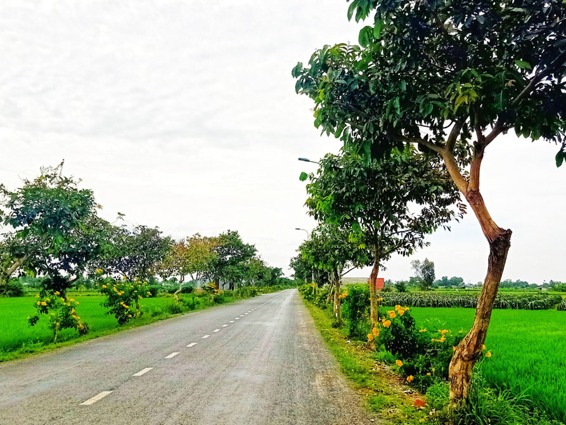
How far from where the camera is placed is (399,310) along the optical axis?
28.8ft

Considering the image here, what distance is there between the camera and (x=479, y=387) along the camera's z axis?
219 inches

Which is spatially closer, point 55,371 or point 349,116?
point 349,116

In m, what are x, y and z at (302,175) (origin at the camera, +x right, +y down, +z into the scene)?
(0.40, -0.78, 9.02)

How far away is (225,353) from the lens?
36.1 feet

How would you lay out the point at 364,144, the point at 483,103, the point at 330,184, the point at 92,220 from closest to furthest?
the point at 483,103
the point at 364,144
the point at 330,184
the point at 92,220

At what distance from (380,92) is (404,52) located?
64cm

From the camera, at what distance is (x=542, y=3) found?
4.13m

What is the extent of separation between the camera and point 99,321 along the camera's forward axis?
20.2 m

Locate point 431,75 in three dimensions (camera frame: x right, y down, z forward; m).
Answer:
(1.89, -1.74, 5.43)

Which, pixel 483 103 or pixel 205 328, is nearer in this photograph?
pixel 483 103

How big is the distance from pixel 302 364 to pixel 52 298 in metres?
8.85

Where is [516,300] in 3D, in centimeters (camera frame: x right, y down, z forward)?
(2450, 929, 4487)

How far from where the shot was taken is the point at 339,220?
1037 cm

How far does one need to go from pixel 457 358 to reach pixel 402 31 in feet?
13.0

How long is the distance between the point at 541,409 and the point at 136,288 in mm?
17571

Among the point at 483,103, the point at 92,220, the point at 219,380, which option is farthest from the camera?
the point at 92,220

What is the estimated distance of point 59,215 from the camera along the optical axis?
1120cm

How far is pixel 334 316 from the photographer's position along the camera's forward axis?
2334 cm

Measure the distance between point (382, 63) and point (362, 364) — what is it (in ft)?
22.8

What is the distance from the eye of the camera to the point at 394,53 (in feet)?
16.4

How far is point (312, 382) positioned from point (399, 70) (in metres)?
5.62

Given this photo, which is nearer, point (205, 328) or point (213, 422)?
point (213, 422)
